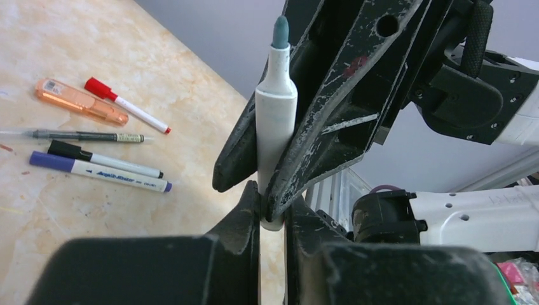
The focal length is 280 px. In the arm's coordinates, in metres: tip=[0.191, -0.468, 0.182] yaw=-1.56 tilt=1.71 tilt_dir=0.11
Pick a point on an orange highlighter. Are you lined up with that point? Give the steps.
Orange highlighter: at (56, 93)
Going straight down, the gripper lands at: (274, 188)
Offset right in the image ≈ -0.162 m
Offset up in the image ≈ 0.144 m
Image right, in the arm's axes = (cos(yaw), sin(yaw)) = (cos(-1.56), sin(-1.56)) = (0.011, -1.000)
Image up, in the arm's axes = (-sin(yaw), cos(yaw)) = (1.000, 0.011)
Move = offset right × image right + offset up × image up = -0.162 × (0.011, -1.000) + 0.144 × (1.000, 0.011) = (0.142, 0.164) m
Goal = tip + move = (0.191, -0.468) + (0.142, 0.164) = (0.333, -0.304) m
Distance to move = √(0.142² + 0.164²) = 0.217 m
Lined up (within 0.02 m)? 0.217 ≥ 0.02, so no
